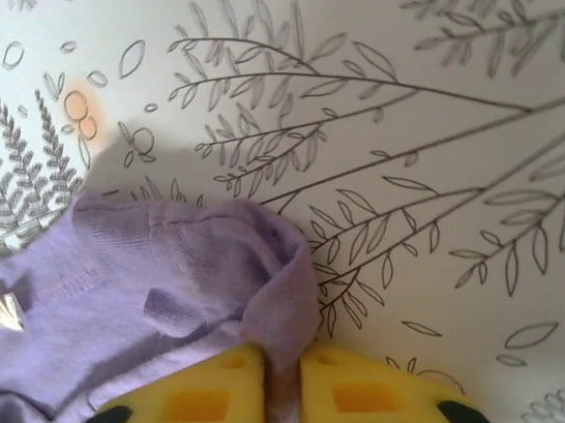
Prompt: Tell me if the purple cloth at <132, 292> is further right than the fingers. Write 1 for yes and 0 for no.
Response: 0

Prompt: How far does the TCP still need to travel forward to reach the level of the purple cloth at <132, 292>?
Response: 1.7 cm.

